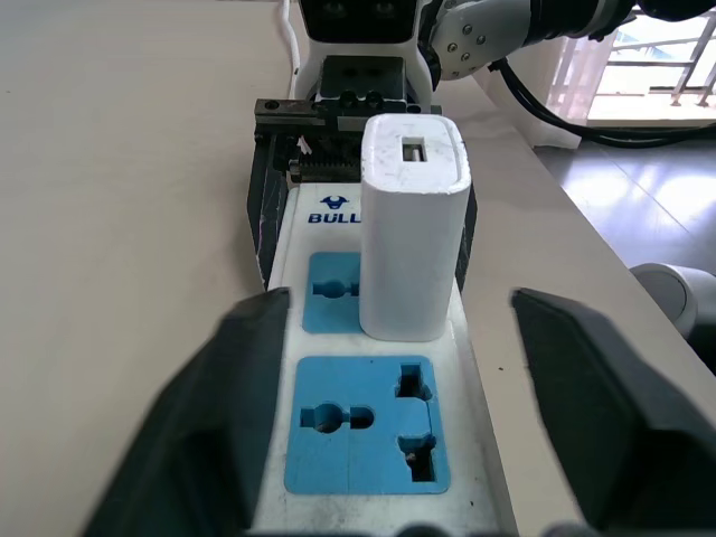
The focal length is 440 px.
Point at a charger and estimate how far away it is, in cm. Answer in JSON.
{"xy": [411, 229], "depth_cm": 10.0}
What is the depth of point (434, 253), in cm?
10.3
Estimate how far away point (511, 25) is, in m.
0.26
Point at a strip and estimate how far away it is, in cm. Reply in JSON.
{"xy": [375, 446], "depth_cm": 10.0}
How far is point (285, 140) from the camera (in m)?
0.19
